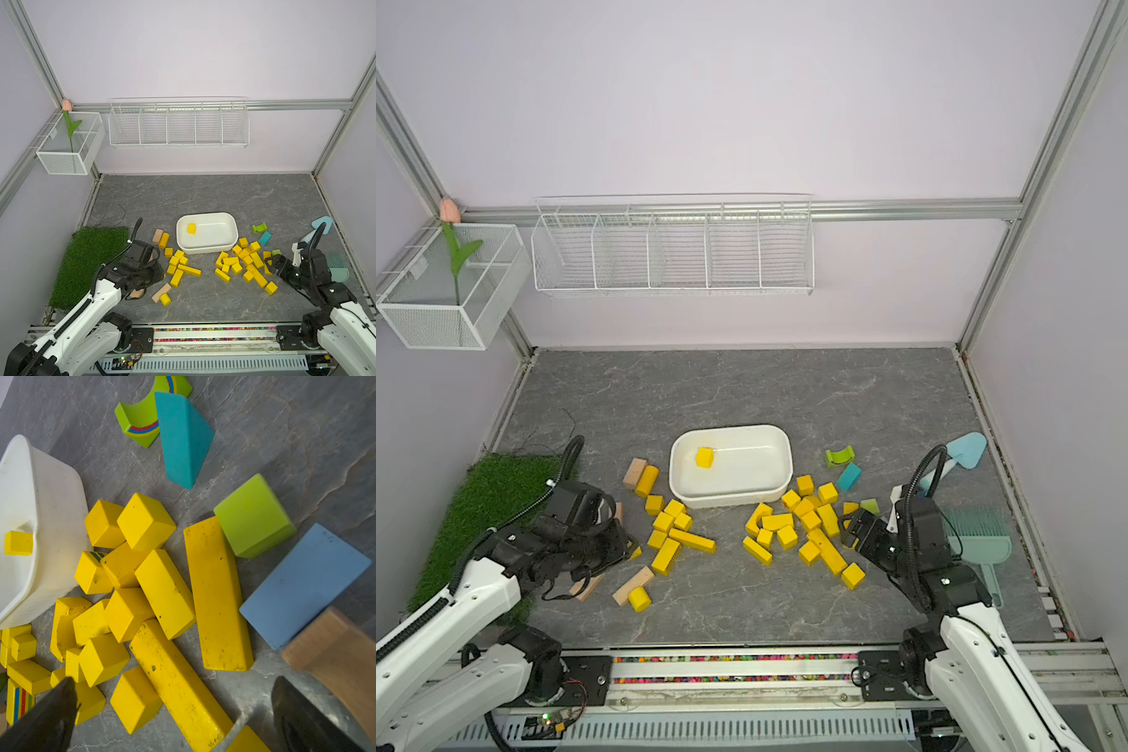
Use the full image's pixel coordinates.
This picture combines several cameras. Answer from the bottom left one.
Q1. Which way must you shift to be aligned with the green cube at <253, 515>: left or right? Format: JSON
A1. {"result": "right"}

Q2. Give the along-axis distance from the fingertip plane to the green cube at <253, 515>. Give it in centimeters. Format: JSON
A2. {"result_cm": 5.1}

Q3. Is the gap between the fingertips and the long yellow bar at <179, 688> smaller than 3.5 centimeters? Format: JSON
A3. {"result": false}

